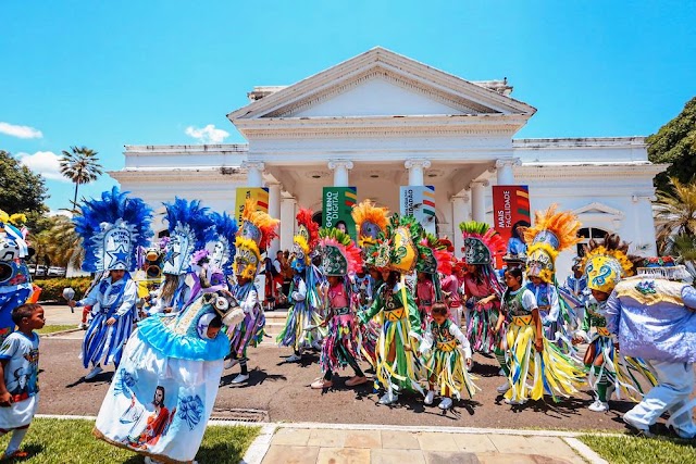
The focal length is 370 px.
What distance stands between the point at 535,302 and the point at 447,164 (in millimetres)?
14217

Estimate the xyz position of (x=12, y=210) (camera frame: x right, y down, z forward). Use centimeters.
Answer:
(-2999, -194, 3284)

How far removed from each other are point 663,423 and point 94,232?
8.44 meters

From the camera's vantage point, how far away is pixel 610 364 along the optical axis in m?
4.81

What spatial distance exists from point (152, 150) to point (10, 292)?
19897mm

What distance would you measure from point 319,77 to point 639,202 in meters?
18.3

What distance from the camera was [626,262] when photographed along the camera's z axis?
4.82 metres

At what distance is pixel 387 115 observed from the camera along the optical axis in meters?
17.4

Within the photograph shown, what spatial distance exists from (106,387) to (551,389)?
6.76m

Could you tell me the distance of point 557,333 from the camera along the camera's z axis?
20.1 ft

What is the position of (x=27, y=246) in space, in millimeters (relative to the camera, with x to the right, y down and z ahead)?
(-3933, 174, 4512)

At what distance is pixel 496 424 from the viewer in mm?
4477

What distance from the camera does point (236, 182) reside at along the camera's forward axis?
2114 cm

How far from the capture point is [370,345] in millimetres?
5855

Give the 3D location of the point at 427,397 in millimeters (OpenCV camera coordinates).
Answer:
(1083, 2239, 4977)

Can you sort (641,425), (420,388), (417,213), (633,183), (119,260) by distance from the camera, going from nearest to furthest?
(641,425), (420,388), (119,260), (417,213), (633,183)

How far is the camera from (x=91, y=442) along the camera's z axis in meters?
3.79

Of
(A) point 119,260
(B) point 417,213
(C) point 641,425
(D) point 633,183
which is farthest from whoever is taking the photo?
(D) point 633,183

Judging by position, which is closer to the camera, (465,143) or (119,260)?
(119,260)

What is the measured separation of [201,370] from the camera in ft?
9.59

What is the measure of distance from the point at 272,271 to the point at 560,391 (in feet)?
36.3

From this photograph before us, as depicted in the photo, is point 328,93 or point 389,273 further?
point 328,93

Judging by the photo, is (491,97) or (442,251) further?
(491,97)
